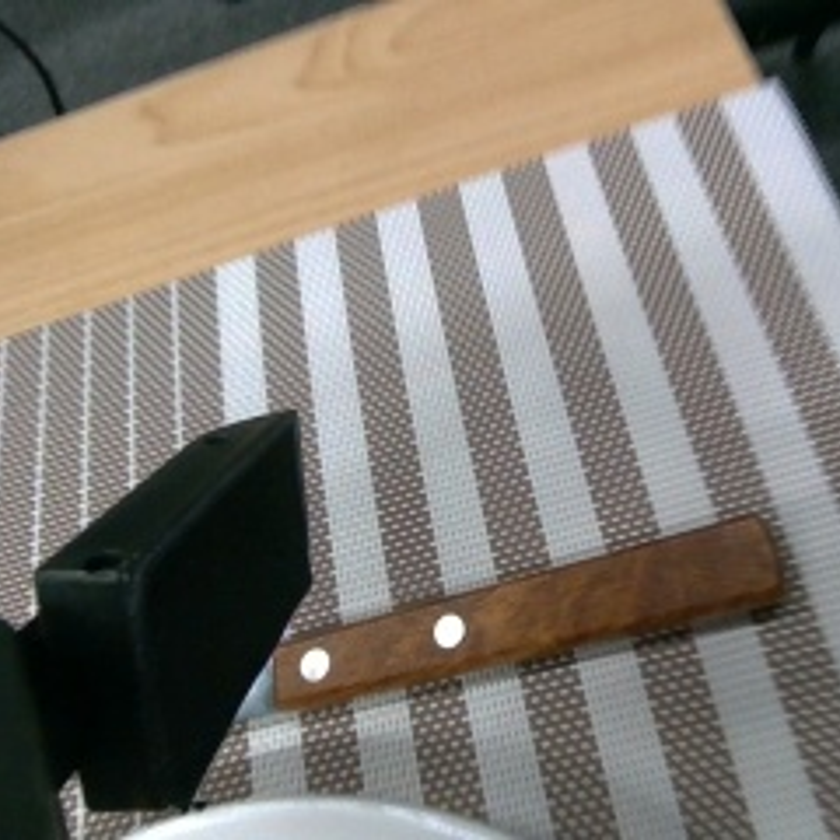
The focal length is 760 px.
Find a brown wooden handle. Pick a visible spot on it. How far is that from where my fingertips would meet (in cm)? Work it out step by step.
Where the fingertips would meet: at (598, 463), depth ≈ 11.2 cm
Brown wooden handle: at (533, 614), depth ≈ 14.0 cm
Ahead = object depth − fingertip depth = 14.0 − 11.2 = 2.8 cm
Right of the fingertips ≈ -1.0 cm
Down from the fingertips ≈ 2.9 cm
Distance = √(ahead² + right² + down²) = √(2.8² + (-1.0)² + 2.9²) = 4.2 cm
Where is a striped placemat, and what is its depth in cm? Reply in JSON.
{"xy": [533, 351], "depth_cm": 17.2}
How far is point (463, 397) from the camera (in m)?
0.171
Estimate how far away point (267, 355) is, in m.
0.186
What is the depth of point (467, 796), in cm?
14.0
